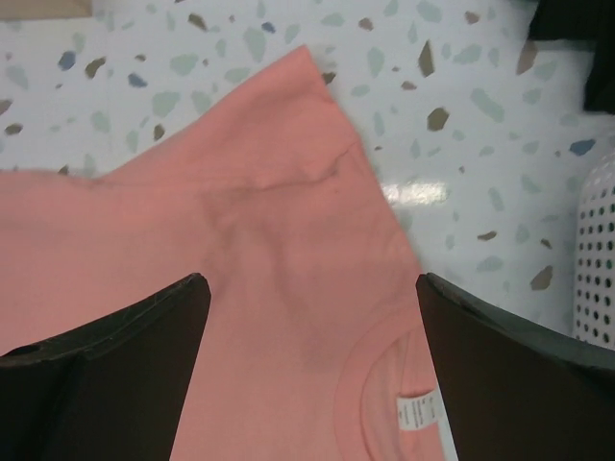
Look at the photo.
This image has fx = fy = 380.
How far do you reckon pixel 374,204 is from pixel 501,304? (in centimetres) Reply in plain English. Somewhere around 12.4 centimeters.
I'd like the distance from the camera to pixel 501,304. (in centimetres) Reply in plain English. I'd estimate 28.7 centimeters.
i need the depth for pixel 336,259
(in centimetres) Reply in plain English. Depth: 28.9 centimeters.
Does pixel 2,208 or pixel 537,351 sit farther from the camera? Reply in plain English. Probably pixel 2,208.
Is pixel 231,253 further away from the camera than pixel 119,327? Yes.
